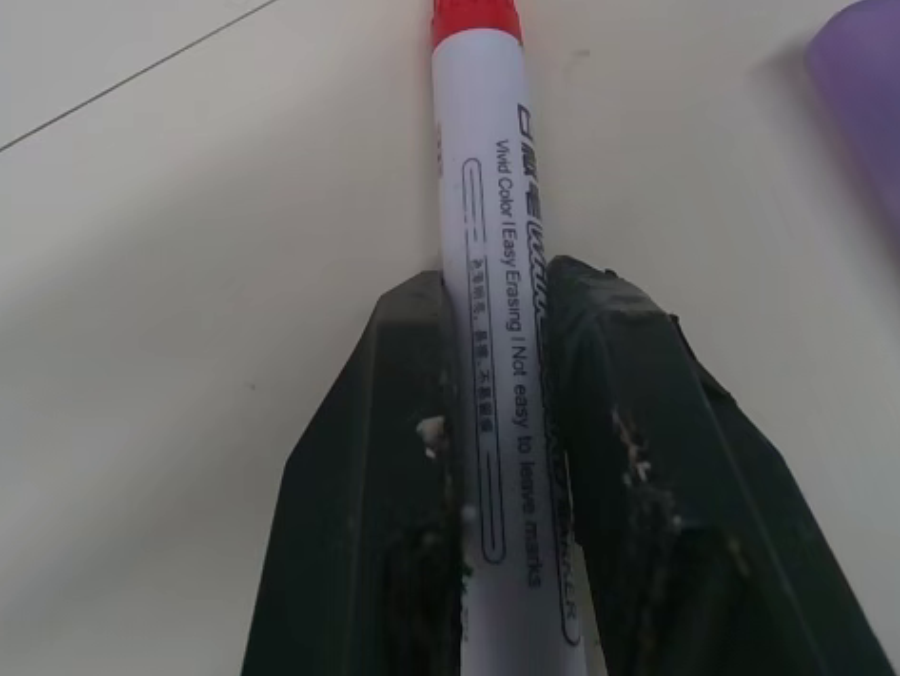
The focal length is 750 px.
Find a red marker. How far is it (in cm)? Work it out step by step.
Pixel: (486, 149)
Edge pixels: (446, 281), (544, 276)
Size in pixels = √((544 - 446)² + (281 - 276)²) = 98 px
True size ≈ 1.2 cm
Distance = focal length × true size / size in pixels = 750 × 1.2 / 98 = 9.2 cm
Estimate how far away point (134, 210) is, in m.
0.117
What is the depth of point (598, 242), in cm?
10.9
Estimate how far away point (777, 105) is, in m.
0.117
